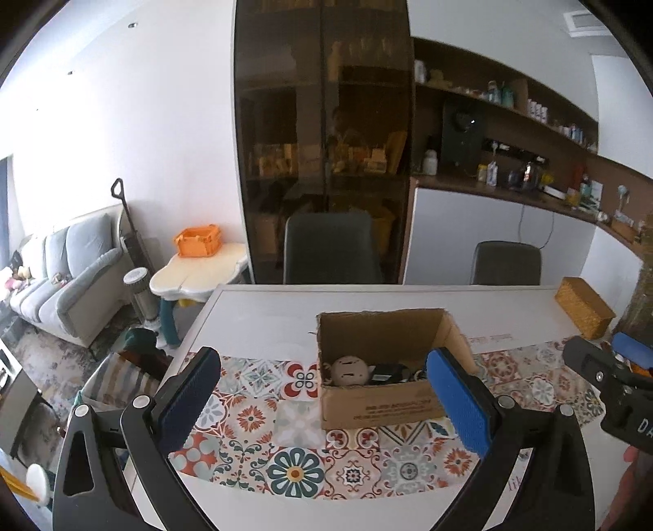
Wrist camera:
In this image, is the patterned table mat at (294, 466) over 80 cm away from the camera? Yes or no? No.
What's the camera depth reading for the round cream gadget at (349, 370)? Roughly 43.6 cm.
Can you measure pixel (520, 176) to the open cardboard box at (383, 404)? Roughly 157.4 cm.
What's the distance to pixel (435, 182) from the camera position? Roughly 103.4 cm.
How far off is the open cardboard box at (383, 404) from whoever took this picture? Roughly 33.4 cm.
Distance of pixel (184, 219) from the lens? Roughly 160.0 cm.
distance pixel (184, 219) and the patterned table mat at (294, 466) Roughly 176.8 cm.
